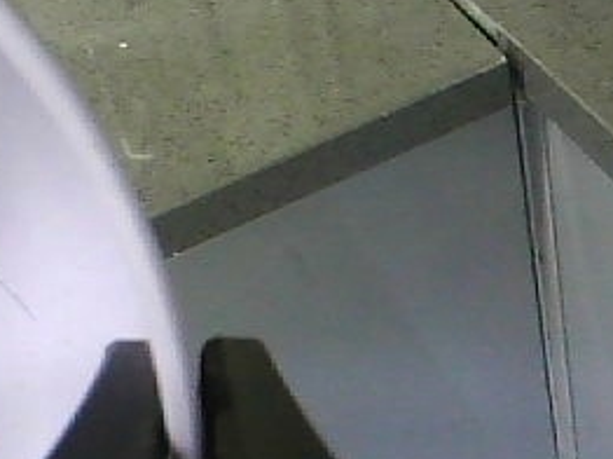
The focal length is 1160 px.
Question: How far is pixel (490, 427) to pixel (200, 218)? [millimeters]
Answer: 415 millimeters.

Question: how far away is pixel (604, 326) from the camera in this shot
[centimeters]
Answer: 81.1 centimeters.

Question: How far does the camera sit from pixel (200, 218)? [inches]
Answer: 27.5 inches.

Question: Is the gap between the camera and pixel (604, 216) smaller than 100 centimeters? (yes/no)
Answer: Yes.

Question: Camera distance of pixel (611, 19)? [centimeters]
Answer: 71.3 centimeters.

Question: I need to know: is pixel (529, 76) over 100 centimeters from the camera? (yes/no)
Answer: No.

